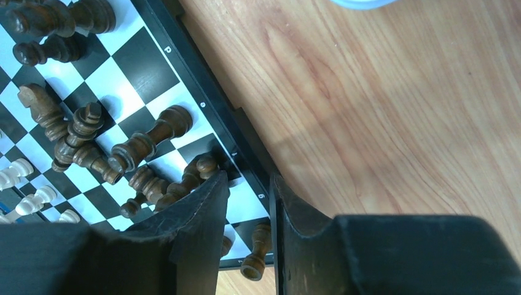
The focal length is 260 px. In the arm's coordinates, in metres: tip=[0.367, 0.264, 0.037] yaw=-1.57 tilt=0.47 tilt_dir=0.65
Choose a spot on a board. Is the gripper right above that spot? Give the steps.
Board: at (142, 73)
Going straight down, the gripper lands at: (250, 173)
Gap right in the image ≈ -0.062 m
Gap up in the image ≈ 0.054 m
Image right, in the arm's axes = (cos(yaw), sin(yaw)) = (cos(-1.57), sin(-1.57)) = (0.001, -1.000)
Image up, in the arm's axes = (-sin(yaw), cos(yaw)) = (1.000, 0.001)
Move = gap right × image right + gap up × image up = -0.062 × (0.001, -1.000) + 0.054 × (1.000, 0.001) = (0.054, 0.062) m
New position = tip + move = (0.367, 0.264) + (0.054, 0.062) = (0.421, 0.326) m
Length of the move = √(0.054² + 0.062²) = 0.082 m
Lined up (within 0.02 m)? 0.082 ≥ 0.02, so no
